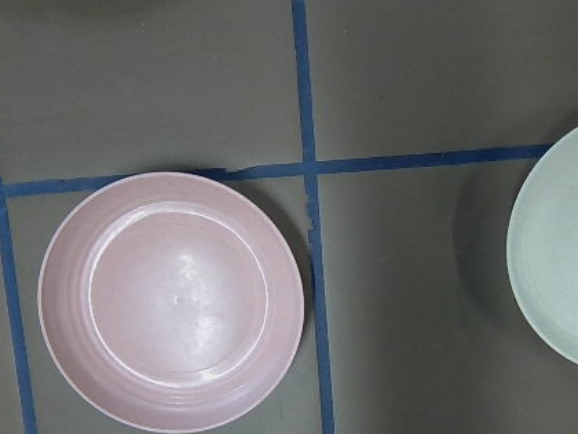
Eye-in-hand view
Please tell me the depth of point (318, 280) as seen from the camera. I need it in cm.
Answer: Approximately 50 cm.
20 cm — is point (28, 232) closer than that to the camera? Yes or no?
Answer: No
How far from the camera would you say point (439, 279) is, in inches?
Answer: It's 19 in away.
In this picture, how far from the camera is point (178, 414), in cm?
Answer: I'd say 51 cm.
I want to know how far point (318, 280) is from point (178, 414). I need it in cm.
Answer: About 16 cm, straight-line.
